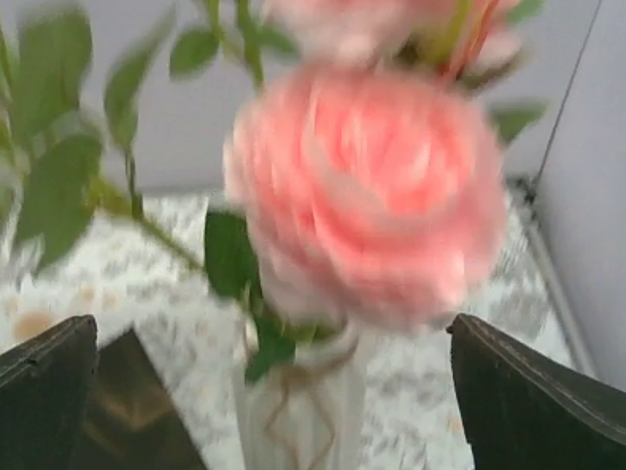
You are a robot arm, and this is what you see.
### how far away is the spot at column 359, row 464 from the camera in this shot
501 mm

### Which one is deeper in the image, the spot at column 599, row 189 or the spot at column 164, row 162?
The spot at column 164, row 162

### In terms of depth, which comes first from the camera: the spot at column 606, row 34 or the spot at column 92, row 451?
The spot at column 92, row 451

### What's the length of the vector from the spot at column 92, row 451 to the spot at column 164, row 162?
340 mm

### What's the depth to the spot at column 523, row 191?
746 mm

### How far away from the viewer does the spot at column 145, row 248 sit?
660 mm

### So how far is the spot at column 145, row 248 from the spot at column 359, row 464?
319 mm

